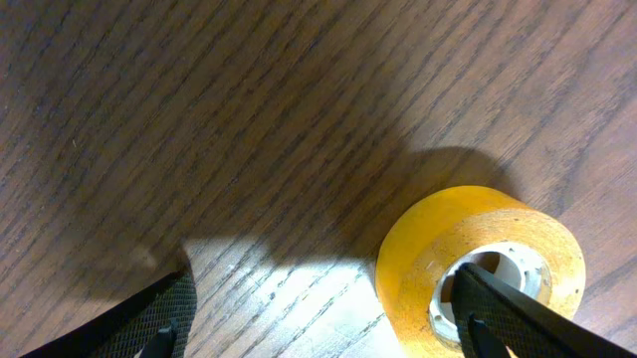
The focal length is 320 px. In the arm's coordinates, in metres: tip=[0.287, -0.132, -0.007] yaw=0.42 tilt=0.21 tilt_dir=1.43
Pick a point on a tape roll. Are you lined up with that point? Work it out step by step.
Tape roll: at (468, 218)
Where the gripper would land: (312, 283)
Gap right in the image ≈ 0.037 m
Gap up in the image ≈ 0.028 m
Image right, in the arm's axes = (cos(yaw), sin(yaw)) = (cos(0.42), sin(0.42)) = (0.913, 0.408)
Image up, in the arm's axes = (-sin(yaw), cos(yaw)) = (-0.408, 0.913)
Move = gap right × image right + gap up × image up = 0.037 × (0.913, 0.408) + 0.028 × (-0.408, 0.913) = (0.022, 0.041) m
New position = tip + move = (0.287, -0.132) + (0.022, 0.041) = (0.309, -0.091) m
Length of the move = √(0.022² + 0.041²) = 0.047 m
Lined up (within 0.02 m)? 0.047 ≥ 0.02, so no
